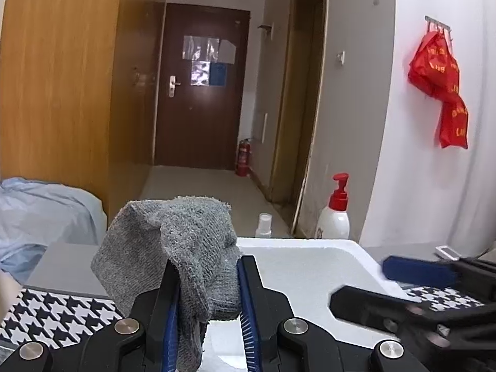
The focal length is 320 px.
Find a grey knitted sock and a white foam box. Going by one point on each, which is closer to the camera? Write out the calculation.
Grey knitted sock: at (177, 263), depth ≈ 9.1 cm
White foam box: at (311, 253), depth ≈ 28.7 cm
Comparison: 9.1 < 28.7
Closer: grey knitted sock
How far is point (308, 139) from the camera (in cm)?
230.4
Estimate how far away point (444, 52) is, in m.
1.145
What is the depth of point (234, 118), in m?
3.928
